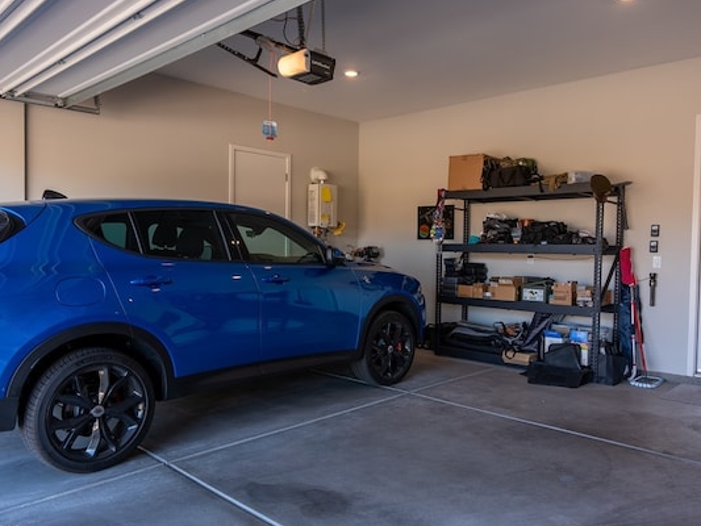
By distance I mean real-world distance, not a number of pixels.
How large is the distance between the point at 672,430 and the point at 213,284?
329 cm

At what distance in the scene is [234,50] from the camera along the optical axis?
505 cm

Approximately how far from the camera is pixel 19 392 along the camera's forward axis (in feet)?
9.06

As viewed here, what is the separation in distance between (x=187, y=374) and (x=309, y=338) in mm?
981

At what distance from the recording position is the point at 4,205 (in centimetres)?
299

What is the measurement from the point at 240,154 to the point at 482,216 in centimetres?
309

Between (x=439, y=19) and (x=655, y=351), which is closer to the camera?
(x=439, y=19)

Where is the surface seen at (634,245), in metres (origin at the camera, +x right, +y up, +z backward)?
(2.91, 0.18, -5.46)

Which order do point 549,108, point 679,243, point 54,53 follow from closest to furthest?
point 54,53
point 679,243
point 549,108

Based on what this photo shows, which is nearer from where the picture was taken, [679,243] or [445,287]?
[679,243]

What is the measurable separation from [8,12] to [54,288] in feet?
5.97

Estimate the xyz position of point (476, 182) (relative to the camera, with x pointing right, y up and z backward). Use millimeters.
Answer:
(1429, 914, -6128)

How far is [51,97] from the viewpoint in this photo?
5.28 m

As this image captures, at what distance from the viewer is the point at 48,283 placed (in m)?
2.84

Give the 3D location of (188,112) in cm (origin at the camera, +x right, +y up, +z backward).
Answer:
(-184, 172, -635)

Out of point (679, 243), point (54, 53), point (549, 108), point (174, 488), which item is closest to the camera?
point (174, 488)

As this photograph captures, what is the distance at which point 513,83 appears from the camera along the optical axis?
6.07 m

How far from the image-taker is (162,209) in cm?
353

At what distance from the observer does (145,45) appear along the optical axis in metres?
3.95

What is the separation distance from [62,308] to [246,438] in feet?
4.54

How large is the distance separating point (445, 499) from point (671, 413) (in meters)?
2.50

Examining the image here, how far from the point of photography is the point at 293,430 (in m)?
3.71
